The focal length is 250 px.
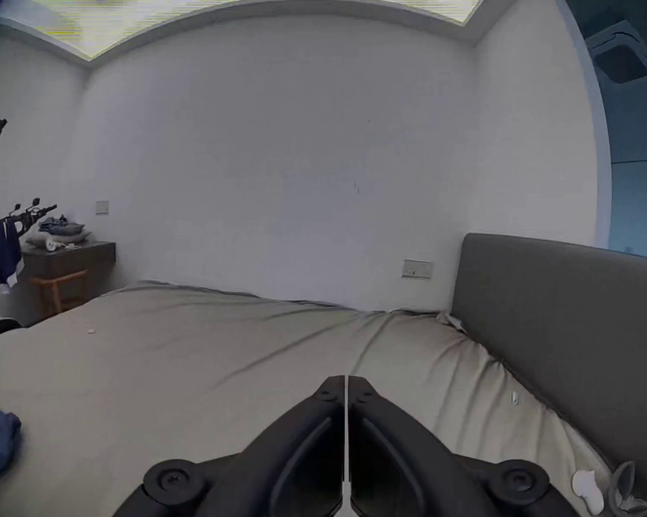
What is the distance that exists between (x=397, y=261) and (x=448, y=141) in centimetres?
76.1

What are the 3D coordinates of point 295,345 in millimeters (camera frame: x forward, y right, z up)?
(850, -103, -312)

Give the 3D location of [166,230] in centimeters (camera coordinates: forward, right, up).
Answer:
(135.9, -98.5, 18.8)

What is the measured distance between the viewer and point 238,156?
1.280 metres

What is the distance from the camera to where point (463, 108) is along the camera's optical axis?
1156 millimetres

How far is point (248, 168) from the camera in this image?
4.226 ft

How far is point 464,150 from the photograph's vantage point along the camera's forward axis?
3.932 feet

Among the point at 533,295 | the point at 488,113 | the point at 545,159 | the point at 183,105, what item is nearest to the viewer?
the point at 533,295

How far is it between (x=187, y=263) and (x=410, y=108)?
5.201 feet

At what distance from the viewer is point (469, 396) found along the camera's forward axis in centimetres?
55.5

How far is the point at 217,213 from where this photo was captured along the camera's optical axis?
4.366ft

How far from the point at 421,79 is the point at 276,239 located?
4.175ft

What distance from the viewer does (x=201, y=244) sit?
4.464 feet

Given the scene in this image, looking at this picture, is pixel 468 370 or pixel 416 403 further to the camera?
pixel 468 370

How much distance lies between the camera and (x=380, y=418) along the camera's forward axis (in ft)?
0.222

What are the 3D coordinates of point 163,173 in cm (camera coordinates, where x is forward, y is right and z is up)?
(130.9, -101.3, 54.7)

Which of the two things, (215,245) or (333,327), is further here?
(215,245)

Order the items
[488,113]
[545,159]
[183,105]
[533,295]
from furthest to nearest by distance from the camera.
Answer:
[183,105] > [488,113] > [545,159] > [533,295]

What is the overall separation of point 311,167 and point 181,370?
1.102 meters

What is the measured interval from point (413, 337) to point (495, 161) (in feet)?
3.737

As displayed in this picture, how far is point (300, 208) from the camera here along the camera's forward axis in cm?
130.7

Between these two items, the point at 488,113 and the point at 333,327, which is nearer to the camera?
the point at 333,327

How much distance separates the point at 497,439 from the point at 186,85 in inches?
87.22
